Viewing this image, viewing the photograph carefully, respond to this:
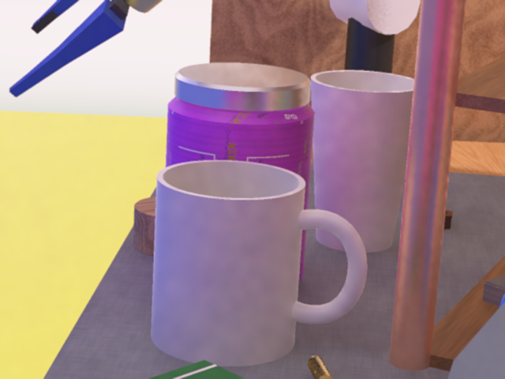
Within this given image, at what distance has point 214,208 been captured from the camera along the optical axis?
2.112 ft

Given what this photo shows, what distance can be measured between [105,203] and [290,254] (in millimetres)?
3413

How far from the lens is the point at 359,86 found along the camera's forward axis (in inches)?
34.93

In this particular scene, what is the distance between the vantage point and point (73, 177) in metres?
4.319

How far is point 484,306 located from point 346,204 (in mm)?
134

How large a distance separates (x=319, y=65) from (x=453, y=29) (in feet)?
1.830

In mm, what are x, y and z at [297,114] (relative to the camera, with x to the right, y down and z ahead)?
(25, -43, 741)

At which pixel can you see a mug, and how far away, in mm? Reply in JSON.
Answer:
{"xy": [238, 262], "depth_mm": 651}

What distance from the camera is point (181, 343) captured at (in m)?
0.669

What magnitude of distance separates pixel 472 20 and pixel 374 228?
0.389m

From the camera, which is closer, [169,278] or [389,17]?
[169,278]

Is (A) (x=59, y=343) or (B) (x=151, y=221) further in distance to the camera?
(A) (x=59, y=343)

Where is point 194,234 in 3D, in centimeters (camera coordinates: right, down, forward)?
(-2.9, 2.2, 65.0)

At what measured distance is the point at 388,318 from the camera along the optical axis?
0.744m

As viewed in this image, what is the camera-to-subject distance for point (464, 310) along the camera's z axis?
74.4cm

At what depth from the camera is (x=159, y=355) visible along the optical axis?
675mm

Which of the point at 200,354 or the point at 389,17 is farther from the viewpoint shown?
the point at 389,17

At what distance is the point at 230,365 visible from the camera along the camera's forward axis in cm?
66.6
